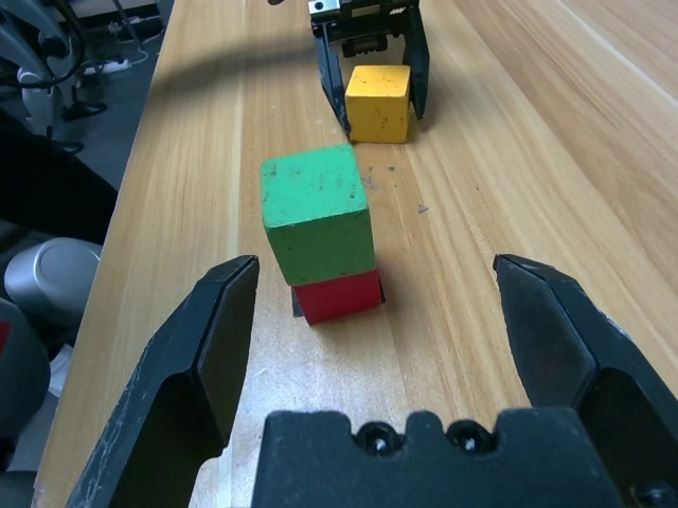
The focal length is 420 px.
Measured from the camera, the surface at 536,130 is 28.8 cm away.
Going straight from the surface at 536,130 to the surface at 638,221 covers 9.4 cm.
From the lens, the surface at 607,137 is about 27.4 cm away.
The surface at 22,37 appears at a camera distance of 147.2 cm.
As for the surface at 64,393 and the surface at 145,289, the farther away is the surface at 145,289.
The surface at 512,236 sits 23.4 cm from the camera.
